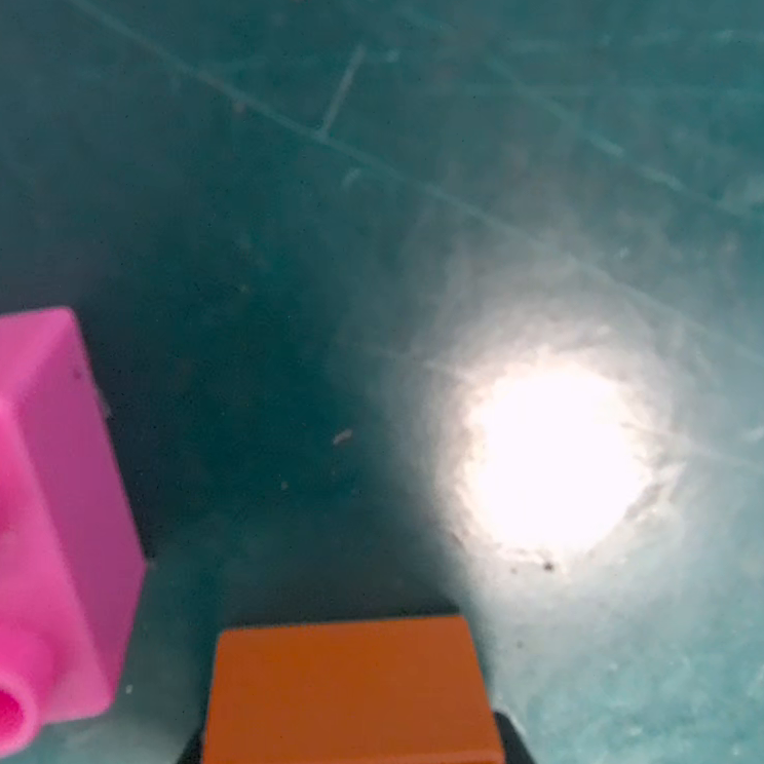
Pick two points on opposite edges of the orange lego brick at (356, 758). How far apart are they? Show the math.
True size ≈ 3.2 cm
Opposite edges: (202, 758), (503, 758)
Apparent size = 503 − 202 = 301 px
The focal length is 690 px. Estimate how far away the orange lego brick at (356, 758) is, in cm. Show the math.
Distance from the camera = focal length × true size / apparent size = 690 × 3.2 / 301 = 7.3 cm
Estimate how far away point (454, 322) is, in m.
0.071
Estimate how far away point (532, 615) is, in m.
0.087
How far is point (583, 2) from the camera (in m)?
0.062
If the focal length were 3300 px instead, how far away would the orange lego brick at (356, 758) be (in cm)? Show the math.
Distance from the camera = focal length × true size / apparent size = 3300 × 3.2 / 301 = 35.1 cm
